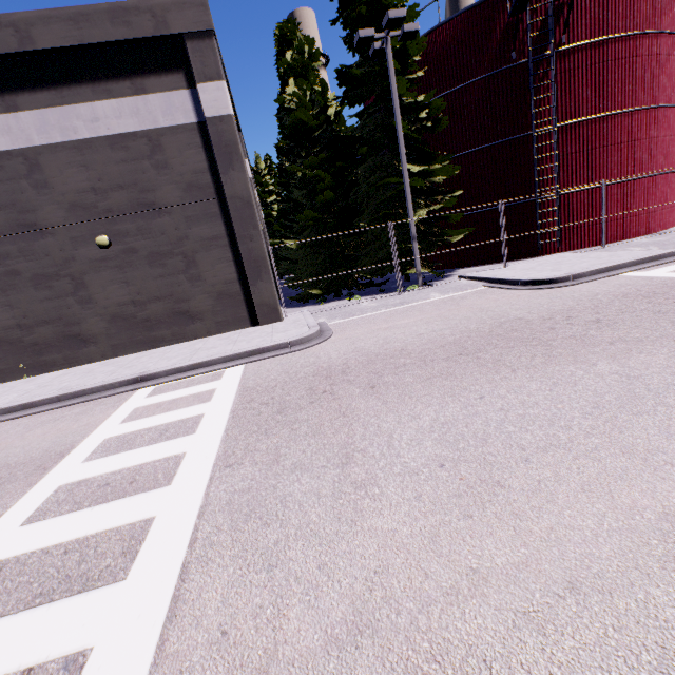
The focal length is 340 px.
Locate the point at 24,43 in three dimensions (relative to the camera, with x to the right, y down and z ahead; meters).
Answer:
(-9.57, -8.99, 10.33)

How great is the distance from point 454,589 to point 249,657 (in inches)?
59.7

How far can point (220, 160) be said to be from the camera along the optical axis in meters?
12.0

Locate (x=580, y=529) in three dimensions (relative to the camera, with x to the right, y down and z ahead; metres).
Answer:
(1.98, 1.57, 2.74)

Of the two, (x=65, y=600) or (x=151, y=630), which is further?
(x=65, y=600)

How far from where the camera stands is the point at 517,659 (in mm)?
2025

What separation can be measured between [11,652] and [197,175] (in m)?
12.8

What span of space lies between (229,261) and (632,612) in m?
13.2

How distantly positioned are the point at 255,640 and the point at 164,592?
42.2 inches

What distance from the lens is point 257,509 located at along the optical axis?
3713mm

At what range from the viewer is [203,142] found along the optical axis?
12.0 metres

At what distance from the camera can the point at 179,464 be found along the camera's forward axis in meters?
4.96

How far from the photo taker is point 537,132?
1653 centimetres

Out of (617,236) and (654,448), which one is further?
(617,236)

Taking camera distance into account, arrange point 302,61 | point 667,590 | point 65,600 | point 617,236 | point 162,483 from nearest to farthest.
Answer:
point 667,590
point 65,600
point 162,483
point 617,236
point 302,61

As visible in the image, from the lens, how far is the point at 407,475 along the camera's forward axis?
3777 millimetres

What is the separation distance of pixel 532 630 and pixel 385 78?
2123 cm

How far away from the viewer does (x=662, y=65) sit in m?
16.2

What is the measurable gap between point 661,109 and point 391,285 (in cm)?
1559

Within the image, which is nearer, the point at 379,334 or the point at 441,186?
the point at 379,334

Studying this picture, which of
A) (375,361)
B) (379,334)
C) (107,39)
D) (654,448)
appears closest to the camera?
(654,448)

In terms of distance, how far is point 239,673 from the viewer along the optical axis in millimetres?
2240

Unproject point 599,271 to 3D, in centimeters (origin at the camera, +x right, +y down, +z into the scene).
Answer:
(878, -221, 1131)
